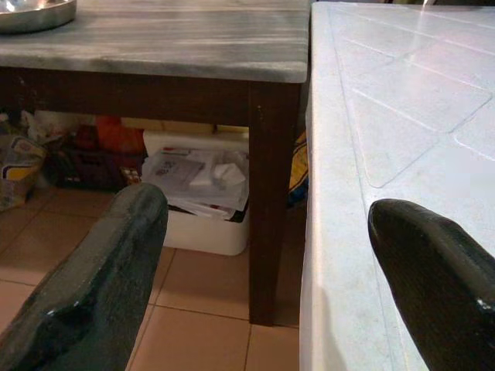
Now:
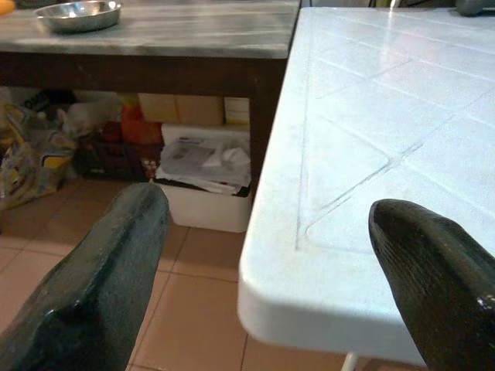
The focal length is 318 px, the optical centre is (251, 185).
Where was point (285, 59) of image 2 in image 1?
[301, 83]
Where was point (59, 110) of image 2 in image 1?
[23, 112]
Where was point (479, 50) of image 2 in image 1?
out of view
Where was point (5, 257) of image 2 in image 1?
out of view
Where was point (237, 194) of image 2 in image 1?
[230, 219]
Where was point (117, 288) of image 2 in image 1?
on the gripper
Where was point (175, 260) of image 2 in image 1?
[161, 288]
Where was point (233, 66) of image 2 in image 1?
[229, 89]
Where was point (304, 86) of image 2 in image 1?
[346, 152]
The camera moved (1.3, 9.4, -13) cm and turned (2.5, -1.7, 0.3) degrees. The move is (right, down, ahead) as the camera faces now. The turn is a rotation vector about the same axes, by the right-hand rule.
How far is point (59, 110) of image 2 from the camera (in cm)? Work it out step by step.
Same point in image 1: (23, 112)
Lens distortion: small
Corrected for the turn = (23, 112) rotated by (-2.5, 1.7, -0.3) degrees = (39, 129)
Shift in x = 39 − 59 = -20 px
Pixels from centre = 39 − 251 = -212 px
Depth = (focal length × move right − pixels from centre × move ahead) / shift = (318 × 1.3 − (-212) × (-13)) / (-20) = (413.4 − 2756) / (-20) = -2342.6 / (-20) = 117.1 cm
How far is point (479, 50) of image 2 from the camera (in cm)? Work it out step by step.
Same point in image 1: out of view, so can't triangulate
Estimated depth ≈ 43.3 cm
